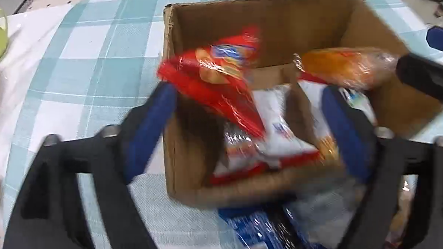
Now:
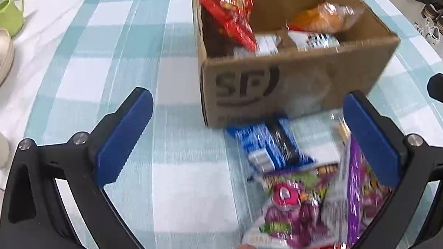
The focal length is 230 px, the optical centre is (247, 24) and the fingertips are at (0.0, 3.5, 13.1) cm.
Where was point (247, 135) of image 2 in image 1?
[243, 225]
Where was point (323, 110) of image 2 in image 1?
[341, 185]
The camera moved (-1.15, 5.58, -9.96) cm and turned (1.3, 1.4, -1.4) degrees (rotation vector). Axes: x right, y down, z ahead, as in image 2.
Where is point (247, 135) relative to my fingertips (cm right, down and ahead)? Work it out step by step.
In image 1: (243, 225)
Lens distortion: too large to triangulate
Depth by eye ≈ 24.3 cm
Right of the camera ≈ 0.0 cm
Down from the camera ≈ 12.9 cm
From the fingertips = (right, down, depth) − fingertips = (0.0, 12.9, 24.3) − (0.0, 3.5, 13.1) = (0.0, 9.4, 11.2) cm
If I closed now, would that point be between the fingertips? no
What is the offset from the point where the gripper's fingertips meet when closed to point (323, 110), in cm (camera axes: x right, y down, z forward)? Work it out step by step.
In image 1: (341, 185)
Lens distortion: too large to triangulate
Depth by eye ≈ 28.6 cm
Right of the camera ≈ 10.4 cm
Down from the camera ≈ 11.9 cm
From the fingertips = (right, down, depth) − fingertips = (10.4, 11.9, 28.6) − (0.0, 3.5, 13.1) = (10.4, 8.4, 15.5) cm
If I closed now, would that point be between the fingertips? no
